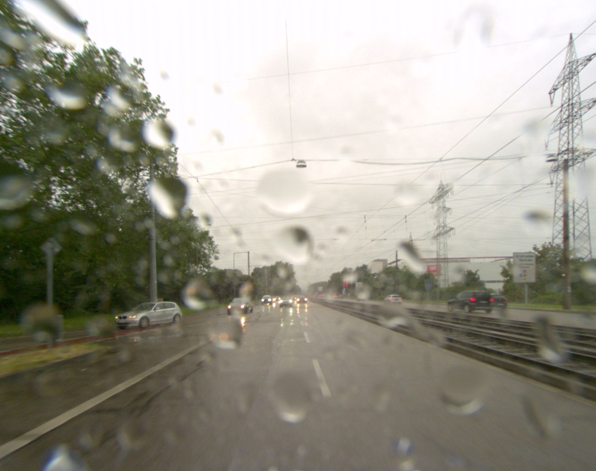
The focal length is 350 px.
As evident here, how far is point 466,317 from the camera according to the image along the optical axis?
20545 mm

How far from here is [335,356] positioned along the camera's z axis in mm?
8733

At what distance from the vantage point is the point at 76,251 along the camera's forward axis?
21713 mm

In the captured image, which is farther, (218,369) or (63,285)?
(63,285)

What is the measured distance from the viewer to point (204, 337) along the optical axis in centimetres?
1339

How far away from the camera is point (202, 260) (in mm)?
42580

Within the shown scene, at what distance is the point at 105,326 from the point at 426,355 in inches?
778

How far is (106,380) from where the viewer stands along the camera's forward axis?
6877mm

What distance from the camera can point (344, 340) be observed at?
11699 millimetres

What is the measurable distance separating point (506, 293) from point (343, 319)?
42.7 metres

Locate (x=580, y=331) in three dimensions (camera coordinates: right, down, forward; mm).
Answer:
(10267, 3516, 12245)

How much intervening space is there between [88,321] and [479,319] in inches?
949

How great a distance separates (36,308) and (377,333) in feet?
83.6

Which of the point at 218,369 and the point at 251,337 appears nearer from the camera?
the point at 218,369

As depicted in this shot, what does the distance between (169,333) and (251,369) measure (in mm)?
9790

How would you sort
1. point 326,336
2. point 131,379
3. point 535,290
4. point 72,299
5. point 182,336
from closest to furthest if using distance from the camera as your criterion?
point 131,379
point 326,336
point 182,336
point 72,299
point 535,290

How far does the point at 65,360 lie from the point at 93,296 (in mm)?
25840

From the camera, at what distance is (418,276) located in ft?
252

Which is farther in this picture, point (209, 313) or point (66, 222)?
point (209, 313)

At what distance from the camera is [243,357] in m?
8.81

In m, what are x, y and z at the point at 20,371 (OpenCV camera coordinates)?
(-5.96, 2.91, 7.13)

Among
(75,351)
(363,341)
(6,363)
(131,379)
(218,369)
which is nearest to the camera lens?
(131,379)

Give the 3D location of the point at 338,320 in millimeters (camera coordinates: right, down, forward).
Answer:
(2355, 5010, 19787)
